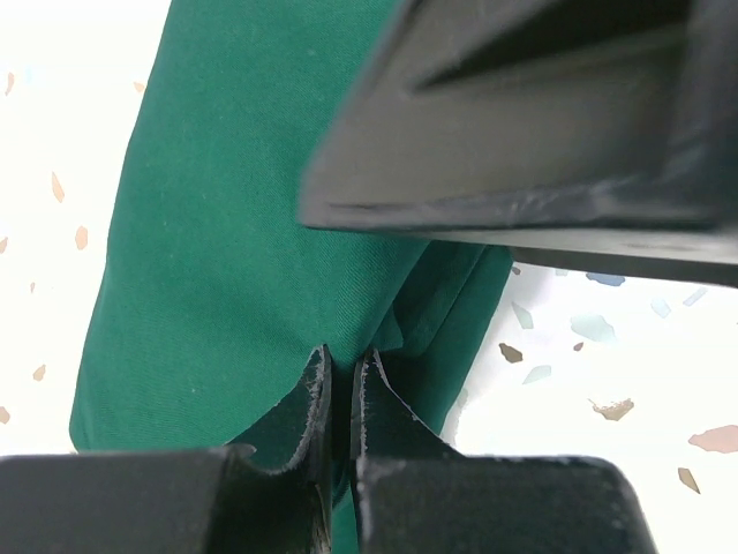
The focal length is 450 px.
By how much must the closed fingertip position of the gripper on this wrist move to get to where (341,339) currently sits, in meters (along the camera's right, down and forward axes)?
(-0.002, -0.008, -0.020)

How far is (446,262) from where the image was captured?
15.7cm

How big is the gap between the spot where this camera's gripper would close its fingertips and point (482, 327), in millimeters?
59

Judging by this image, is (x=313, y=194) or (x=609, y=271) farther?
(x=609, y=271)

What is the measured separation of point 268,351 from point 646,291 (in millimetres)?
164

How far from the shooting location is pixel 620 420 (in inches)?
7.98

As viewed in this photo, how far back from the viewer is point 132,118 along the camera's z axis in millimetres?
301

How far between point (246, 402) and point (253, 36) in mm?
135

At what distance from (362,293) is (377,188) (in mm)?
58

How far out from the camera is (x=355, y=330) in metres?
0.13

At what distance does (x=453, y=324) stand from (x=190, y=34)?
0.16m

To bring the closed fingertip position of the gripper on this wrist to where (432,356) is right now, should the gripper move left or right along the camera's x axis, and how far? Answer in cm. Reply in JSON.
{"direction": "right", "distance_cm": 2.9}

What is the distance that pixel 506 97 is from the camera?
5.6 cm

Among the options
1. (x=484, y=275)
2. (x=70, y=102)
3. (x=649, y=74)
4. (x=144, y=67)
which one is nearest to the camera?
(x=649, y=74)

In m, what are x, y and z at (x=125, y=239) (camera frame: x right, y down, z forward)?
(-0.106, -0.017, 0.189)

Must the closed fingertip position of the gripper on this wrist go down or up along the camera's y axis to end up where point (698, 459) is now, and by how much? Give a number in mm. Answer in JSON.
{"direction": "down", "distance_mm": 53}

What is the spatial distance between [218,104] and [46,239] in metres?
0.25

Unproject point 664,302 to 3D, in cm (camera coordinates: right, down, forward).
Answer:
(12.6, 1.0, 19.5)

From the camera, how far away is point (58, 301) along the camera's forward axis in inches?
13.18

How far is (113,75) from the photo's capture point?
30.6cm

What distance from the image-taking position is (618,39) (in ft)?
0.15

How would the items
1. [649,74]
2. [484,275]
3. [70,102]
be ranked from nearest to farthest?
[649,74] < [484,275] < [70,102]

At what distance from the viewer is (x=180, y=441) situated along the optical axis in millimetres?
172

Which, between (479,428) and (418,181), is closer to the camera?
(418,181)

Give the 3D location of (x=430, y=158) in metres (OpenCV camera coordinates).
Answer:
(0.008, -0.018, 0.065)

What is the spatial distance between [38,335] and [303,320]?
0.31 m
